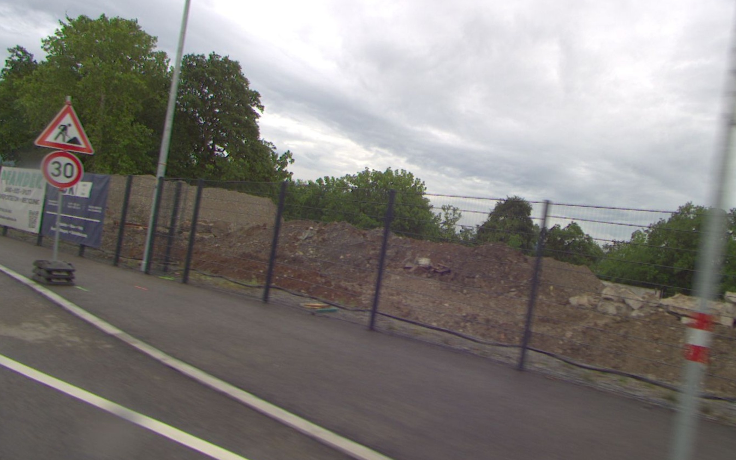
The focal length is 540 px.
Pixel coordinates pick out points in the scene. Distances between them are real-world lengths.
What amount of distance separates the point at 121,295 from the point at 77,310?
5.78 feet

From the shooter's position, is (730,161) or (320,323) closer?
(730,161)

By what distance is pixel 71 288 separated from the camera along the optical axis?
367 inches

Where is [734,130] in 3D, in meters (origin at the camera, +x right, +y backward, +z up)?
(2.08, -2.88, 0.55)

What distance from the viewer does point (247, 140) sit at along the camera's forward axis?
232 ft

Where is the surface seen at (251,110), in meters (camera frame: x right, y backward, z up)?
(-15.01, -73.66, 15.09)

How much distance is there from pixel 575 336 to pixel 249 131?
59725 mm

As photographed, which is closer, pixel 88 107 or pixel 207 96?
pixel 88 107

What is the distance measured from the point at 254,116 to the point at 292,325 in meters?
64.1

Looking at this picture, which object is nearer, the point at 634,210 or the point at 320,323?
the point at 634,210

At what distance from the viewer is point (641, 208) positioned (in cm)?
578

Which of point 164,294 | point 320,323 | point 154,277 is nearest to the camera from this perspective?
point 320,323

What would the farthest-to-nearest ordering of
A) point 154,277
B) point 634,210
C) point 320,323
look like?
point 154,277, point 320,323, point 634,210

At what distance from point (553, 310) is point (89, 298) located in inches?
618

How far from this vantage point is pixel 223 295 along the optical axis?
10.2 metres

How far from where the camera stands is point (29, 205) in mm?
16592

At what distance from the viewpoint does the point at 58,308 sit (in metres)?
7.70

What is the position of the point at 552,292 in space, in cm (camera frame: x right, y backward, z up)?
(761, -2145, -248)

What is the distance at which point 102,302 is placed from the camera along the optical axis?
321 inches

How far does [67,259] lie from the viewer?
13530 mm

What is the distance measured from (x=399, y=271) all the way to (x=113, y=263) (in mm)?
13280

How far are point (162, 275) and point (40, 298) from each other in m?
3.62

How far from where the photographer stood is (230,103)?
6817 cm
